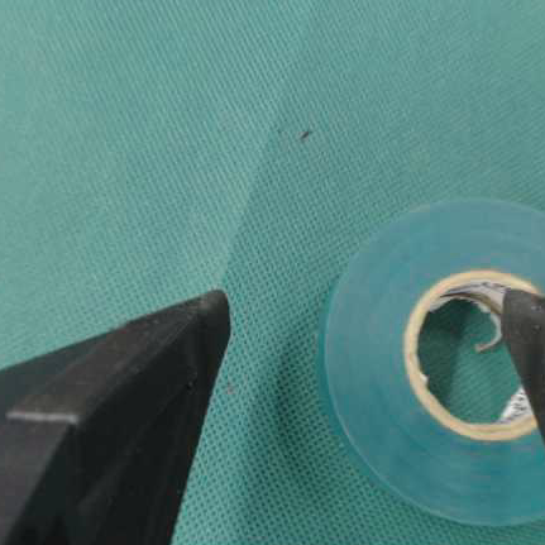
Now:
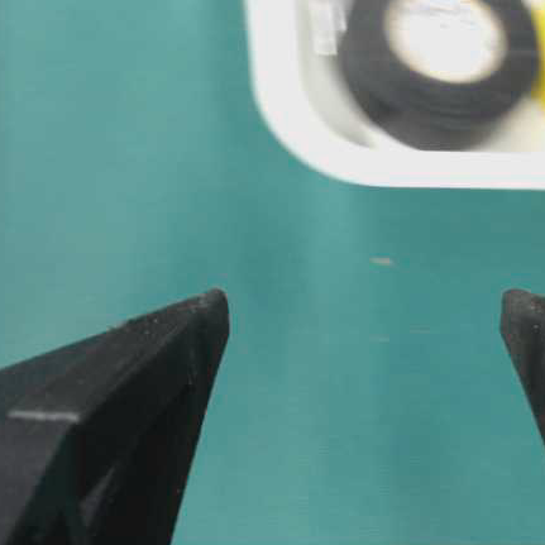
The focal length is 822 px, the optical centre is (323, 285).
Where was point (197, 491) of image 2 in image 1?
out of view
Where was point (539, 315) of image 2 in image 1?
on the gripper
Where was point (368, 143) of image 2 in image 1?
out of view
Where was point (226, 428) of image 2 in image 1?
out of view
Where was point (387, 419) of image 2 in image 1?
out of view
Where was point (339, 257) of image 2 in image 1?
out of view
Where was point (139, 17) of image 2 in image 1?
out of view
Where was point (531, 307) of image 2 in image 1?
on the gripper
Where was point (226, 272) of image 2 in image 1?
out of view
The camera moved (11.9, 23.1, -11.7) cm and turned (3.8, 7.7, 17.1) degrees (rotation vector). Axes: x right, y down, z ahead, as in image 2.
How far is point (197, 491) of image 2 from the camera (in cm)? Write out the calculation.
Match in image 1: out of view, so can't triangulate
Depth by eye ~ 23.7 cm
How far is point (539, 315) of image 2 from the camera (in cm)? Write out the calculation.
Match in image 1: it moves with the camera, so can't triangulate
Depth by eye ~ 13.4 cm
